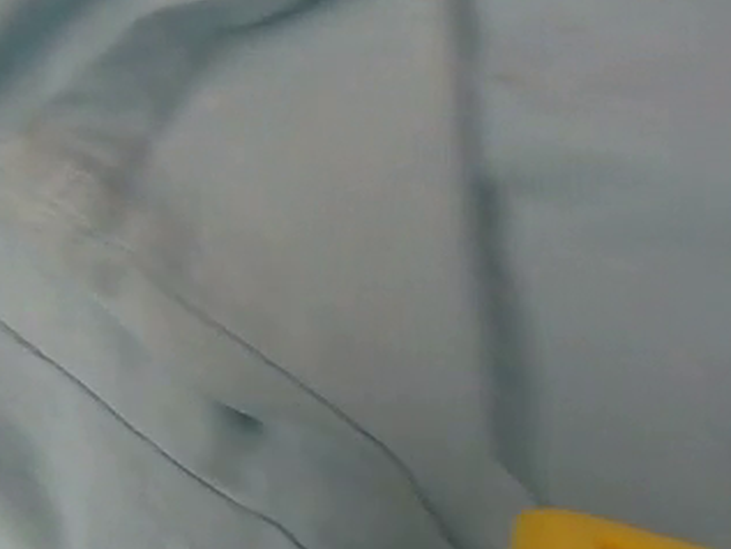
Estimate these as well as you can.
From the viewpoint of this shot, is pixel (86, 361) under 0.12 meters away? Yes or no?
No
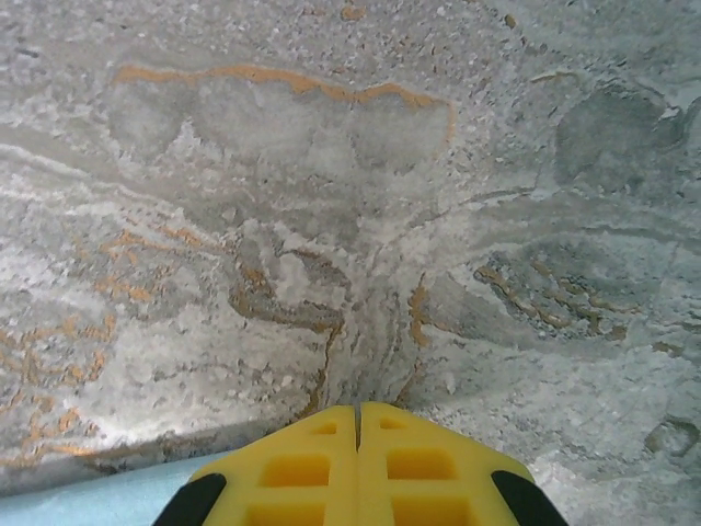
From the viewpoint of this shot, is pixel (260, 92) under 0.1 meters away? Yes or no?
Yes
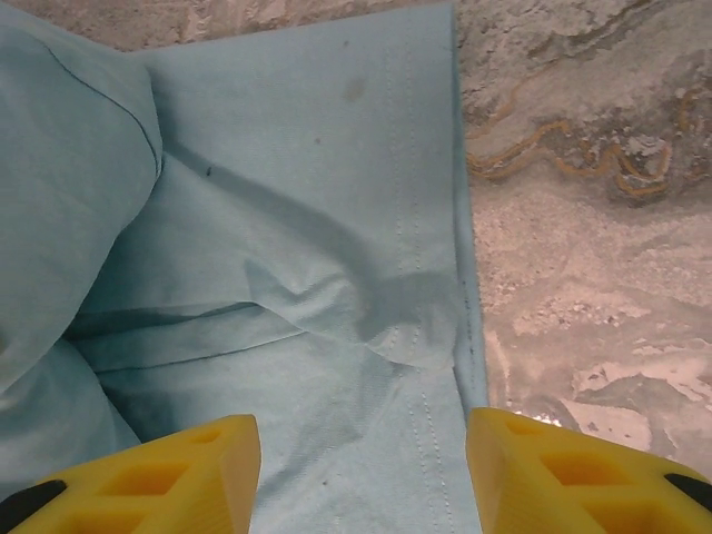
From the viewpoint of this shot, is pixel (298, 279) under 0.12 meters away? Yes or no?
No
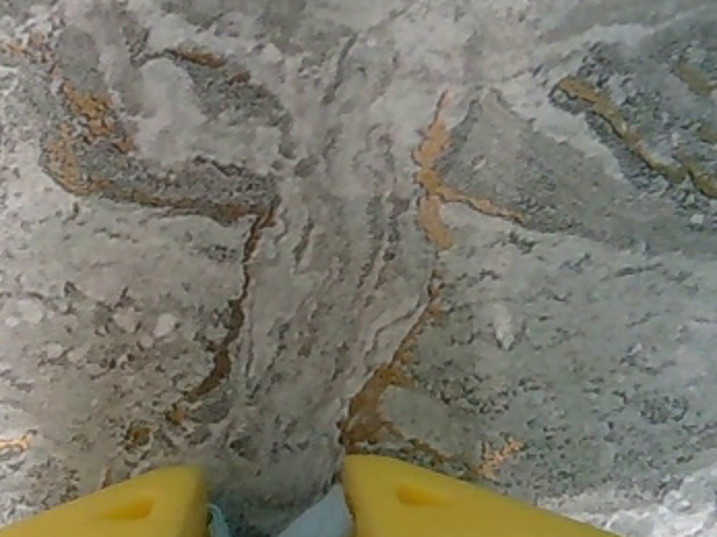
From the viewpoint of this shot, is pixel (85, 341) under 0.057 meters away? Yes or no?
No
